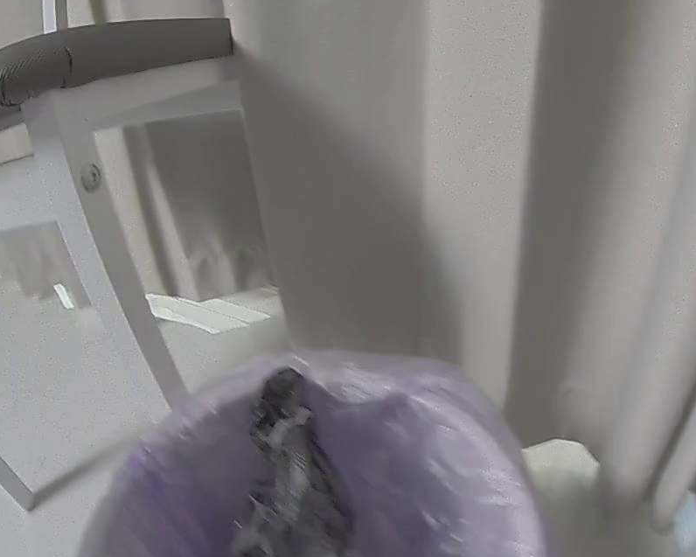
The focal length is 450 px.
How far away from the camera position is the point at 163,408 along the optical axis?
0.311 m

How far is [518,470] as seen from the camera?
19.4 cm

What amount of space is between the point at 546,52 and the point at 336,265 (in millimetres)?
272

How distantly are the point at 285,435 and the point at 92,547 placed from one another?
0.391ft

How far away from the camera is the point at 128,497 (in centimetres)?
21.8

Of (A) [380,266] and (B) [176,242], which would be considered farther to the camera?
(B) [176,242]

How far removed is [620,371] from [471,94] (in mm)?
237

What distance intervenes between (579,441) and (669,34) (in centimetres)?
33.8

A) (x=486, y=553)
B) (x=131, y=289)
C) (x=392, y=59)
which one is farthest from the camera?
(x=392, y=59)

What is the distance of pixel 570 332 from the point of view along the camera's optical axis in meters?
0.320

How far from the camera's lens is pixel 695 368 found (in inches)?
8.65

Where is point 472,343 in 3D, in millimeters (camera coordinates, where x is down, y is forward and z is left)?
(50, 351, -99)

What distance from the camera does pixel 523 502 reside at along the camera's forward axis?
17.8 centimetres

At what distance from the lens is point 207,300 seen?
79.7cm

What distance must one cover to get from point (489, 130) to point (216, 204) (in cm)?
51.8

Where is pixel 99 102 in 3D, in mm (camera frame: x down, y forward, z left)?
(-100, 247, 140)

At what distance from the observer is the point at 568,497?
16.29 inches

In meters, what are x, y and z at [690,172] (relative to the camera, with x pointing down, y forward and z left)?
(-0.074, 0.220, -0.195)

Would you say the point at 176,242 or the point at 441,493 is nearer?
the point at 441,493

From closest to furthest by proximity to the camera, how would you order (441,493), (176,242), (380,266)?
(441,493) < (380,266) < (176,242)

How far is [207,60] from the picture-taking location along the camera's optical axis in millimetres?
339

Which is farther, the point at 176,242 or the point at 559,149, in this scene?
the point at 176,242

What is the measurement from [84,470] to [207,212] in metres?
0.400
